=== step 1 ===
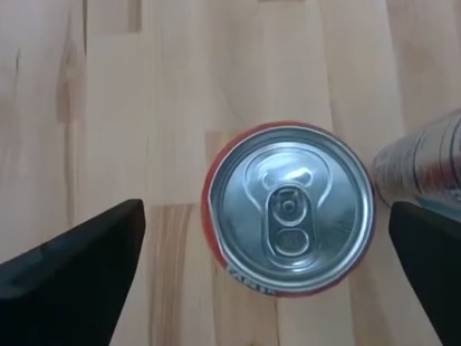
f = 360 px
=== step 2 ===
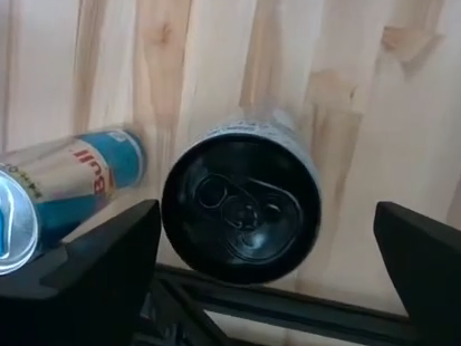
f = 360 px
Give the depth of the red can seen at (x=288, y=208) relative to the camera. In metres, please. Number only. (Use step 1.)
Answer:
0.118
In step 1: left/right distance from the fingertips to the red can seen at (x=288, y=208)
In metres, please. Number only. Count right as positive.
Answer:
0.007
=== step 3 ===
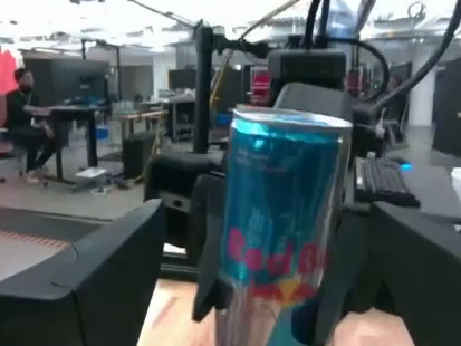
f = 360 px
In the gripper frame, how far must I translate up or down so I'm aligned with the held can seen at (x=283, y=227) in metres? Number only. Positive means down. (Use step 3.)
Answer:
0.016
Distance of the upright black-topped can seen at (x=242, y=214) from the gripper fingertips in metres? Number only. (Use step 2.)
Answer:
0.012
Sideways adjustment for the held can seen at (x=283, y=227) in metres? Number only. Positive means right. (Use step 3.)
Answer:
0.007
